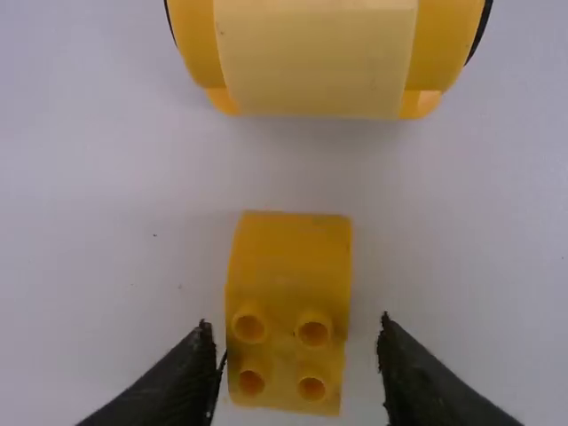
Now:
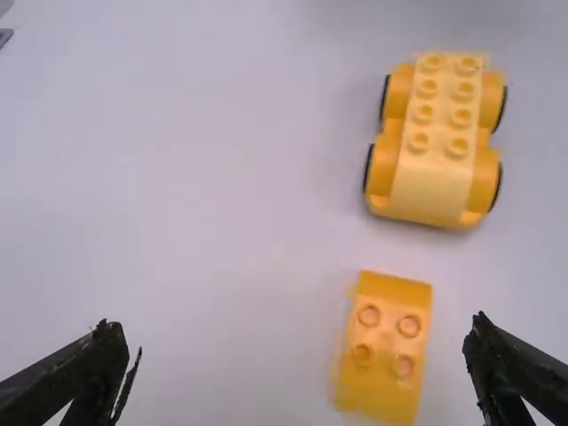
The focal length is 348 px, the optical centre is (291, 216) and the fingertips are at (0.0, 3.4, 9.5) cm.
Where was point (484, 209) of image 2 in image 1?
[448, 78]
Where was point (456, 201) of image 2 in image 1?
[387, 70]
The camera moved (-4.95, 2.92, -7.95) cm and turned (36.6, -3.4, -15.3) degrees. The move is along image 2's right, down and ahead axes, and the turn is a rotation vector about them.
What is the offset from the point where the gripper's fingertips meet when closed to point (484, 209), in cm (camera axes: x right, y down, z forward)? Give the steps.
In image 1: (448, 78)
Lens distortion: small
With the camera's turn undone = (448, 78) rotated by (-36.6, 3.4, 15.3) degrees = (475, 357)
Shift in y = 357 - 209 = 148 px
Pixels from centre = 357 - 216 = 141 px
Depth = (focal length * move down - pixels from centre * move ahead) / shift = (348 * 2.92 - 141 * (-7.95)) / 148 = (1016.16 - (-1120.95)) / 148 = 2137.11 / 148 = 14.4 cm
Right of the camera = (x - centre x) * depth / focal length = (484 - 291) * 14.4 / 348 = 8.0 cm
Down from the camera = (y - centre y) * depth / focal length = (209 - 216) * 14.4 / 348 = -0.3 cm
From the fingertips = (right, down, depth) - fingertips = (8.0, -0.3, 14.4) - (0.0, 3.4, 9.5) = (8.0, -3.7, 4.9) cm
Between the fingers? no
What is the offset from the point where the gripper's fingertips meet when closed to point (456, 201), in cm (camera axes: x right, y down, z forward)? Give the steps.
In image 1: (387, 70)
Lens distortion: small
With the camera's turn undone = (387, 70) rotated by (-36.6, 3.4, 15.3) degrees = (412, 332)
Shift in y = 332 - 201 = 131 px
Pixels from centre = 332 - 216 = 116 px
Depth = (focal length * move down - pixels from centre * move ahead) / shift = (348 * 2.92 - 116 * (-7.95)) / 131 = (1016.16 - (-922.2)) / 131 = 1938.36 / 131 = 14.8 cm
Right of the camera = (x - centre x) * depth / focal length = (456 - 291) * 14.8 / 348 = 7.0 cm
Down from the camera = (y - centre y) * depth / focal length = (201 - 216) * 14.8 / 348 = -0.6 cm
From the fingertips = (right, down, depth) - fingertips = (7.0, -0.6, 14.8) - (0.0, 3.4, 9.5) = (7.0, -4.0, 5.3) cm
Between the fingers? no
